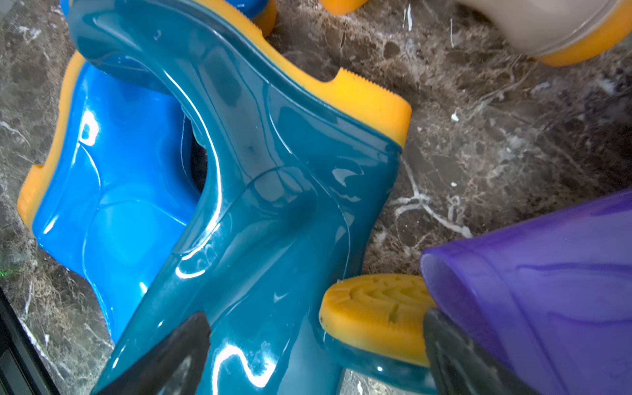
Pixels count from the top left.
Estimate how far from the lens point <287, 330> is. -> Roughly 15.8 cm.
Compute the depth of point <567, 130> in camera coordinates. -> Roughly 18.3 cm.
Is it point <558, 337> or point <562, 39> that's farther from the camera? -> Point <562, 39>.
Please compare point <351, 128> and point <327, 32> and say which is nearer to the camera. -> Point <351, 128>.
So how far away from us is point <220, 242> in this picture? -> Roughly 14.2 cm.
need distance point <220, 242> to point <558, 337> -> Roughly 15.9 cm.
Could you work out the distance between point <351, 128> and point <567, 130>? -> Roughly 18.6 cm.
